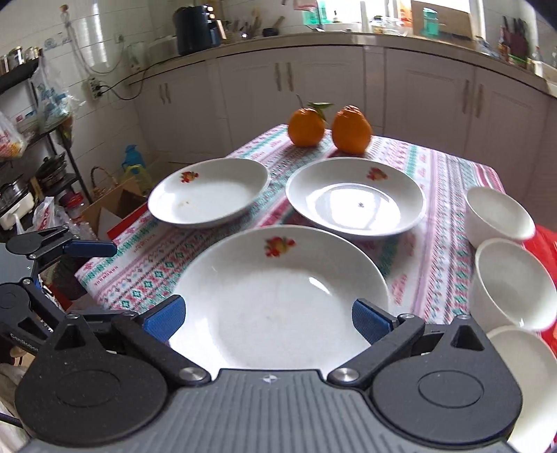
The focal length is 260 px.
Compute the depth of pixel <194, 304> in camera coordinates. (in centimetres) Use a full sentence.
From the lens, pixel <194, 304> is about 22.0 centimetres away.

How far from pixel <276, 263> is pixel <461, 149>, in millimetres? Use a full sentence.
A string stretched from pixel <461, 149> to pixel <276, 263> would measure 1055 millimetres.

